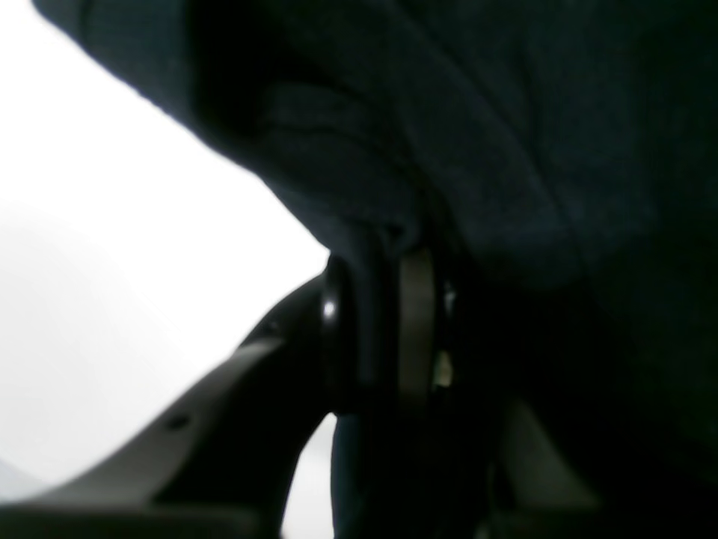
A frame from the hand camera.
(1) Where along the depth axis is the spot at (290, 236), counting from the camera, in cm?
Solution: 14.1 cm
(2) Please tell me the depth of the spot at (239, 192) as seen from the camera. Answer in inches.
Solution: 5.6 in
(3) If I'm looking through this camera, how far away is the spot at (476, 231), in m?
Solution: 0.109 m
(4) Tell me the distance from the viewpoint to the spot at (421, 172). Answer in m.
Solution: 0.110 m
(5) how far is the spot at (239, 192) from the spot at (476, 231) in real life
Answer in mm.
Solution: 81 mm
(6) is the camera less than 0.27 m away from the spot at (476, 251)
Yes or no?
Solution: Yes
